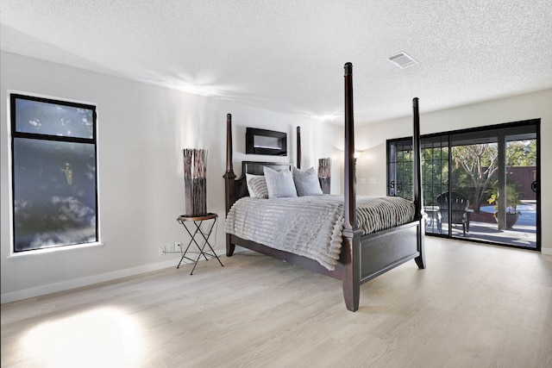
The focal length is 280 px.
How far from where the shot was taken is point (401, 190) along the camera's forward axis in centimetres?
572

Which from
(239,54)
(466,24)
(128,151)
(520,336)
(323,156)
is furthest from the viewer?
(323,156)

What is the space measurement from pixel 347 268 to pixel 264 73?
2.35m

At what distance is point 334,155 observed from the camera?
610 centimetres

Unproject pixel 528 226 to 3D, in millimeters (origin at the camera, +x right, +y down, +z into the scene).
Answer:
(3894, 652, 4309)

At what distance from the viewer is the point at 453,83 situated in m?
3.62

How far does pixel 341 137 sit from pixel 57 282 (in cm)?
544

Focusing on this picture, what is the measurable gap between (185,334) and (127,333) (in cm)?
45

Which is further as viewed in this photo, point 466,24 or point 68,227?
point 68,227

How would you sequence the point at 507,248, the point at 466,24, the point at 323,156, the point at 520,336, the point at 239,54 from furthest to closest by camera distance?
the point at 323,156, the point at 507,248, the point at 239,54, the point at 466,24, the point at 520,336

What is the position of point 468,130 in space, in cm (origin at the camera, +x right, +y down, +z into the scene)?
(326, -90, 471)

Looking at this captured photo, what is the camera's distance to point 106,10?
2.11 meters

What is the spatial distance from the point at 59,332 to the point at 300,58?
3.22m

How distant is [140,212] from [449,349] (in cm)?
335

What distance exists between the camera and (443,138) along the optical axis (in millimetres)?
5078

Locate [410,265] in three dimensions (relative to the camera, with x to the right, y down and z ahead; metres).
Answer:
(1.75, 1.05, 3.61)

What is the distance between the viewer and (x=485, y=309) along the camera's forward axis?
237 centimetres

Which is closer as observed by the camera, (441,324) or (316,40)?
(441,324)

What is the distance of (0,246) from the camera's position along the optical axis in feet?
8.41

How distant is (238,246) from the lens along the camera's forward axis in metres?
4.35

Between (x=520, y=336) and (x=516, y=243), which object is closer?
(x=520, y=336)

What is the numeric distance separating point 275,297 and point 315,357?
2.97 ft

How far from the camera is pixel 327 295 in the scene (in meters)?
2.74
